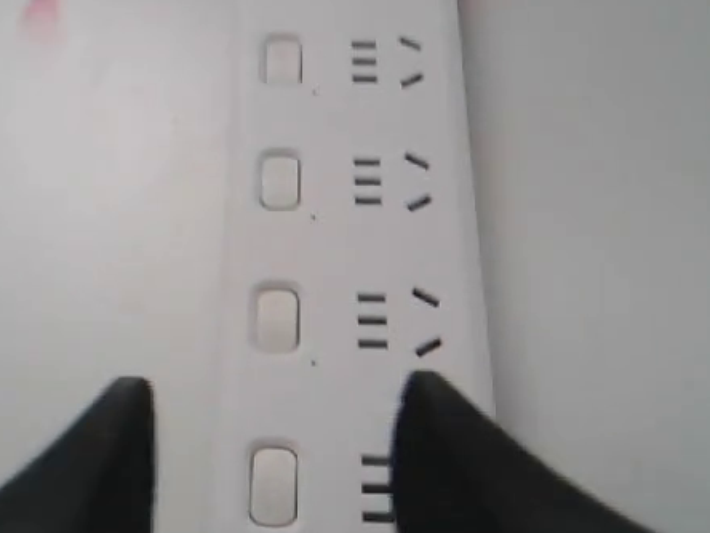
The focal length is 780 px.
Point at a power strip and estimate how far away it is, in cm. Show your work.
Location: (355, 271)
Opposite edges: (225, 266), (479, 278)
Apparent size = √((479 − 225)² + (278 − 266)²) = 254 px
Real size ≈ 6.5 cm
Distance from the camera = focal length × real size / apparent size = 780 × 6.5 / 254 = 20.0 cm
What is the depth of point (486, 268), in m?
0.23
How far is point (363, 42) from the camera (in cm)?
23.2
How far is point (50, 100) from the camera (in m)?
0.27
